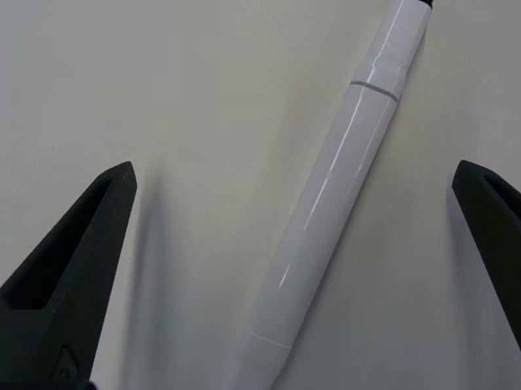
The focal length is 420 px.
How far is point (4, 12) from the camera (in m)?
0.156
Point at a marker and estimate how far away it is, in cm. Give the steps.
Pixel: (374, 92)
Endpoints: (301, 194), (348, 214)
Apparent size = sqrt((348 - 301)**2 + (214 - 194)**2) = 51 px
True size ~ 1.6 cm
Depth = focal length * true size / apparent size = 420 * 1.6 / 51 = 13.2 cm
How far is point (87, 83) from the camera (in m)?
0.151
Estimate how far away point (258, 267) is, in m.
0.141
